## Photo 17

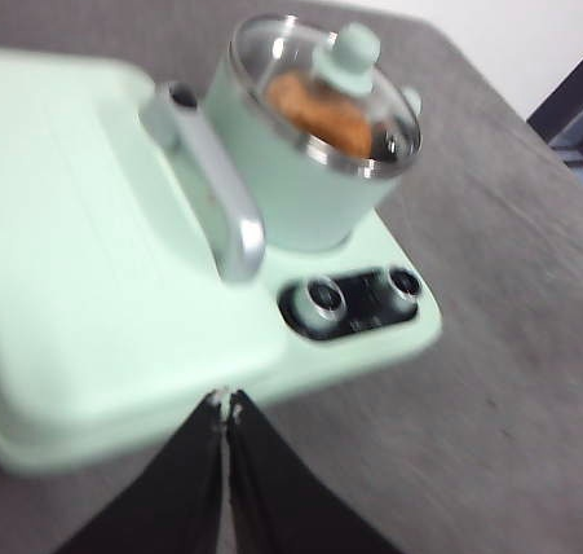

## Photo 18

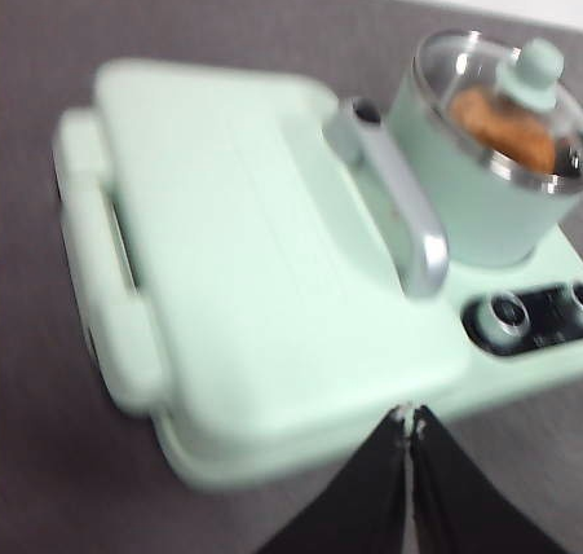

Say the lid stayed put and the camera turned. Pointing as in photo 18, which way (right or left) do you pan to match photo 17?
Right
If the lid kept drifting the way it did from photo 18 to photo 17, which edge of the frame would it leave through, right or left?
Left
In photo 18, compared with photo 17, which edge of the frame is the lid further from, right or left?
Left
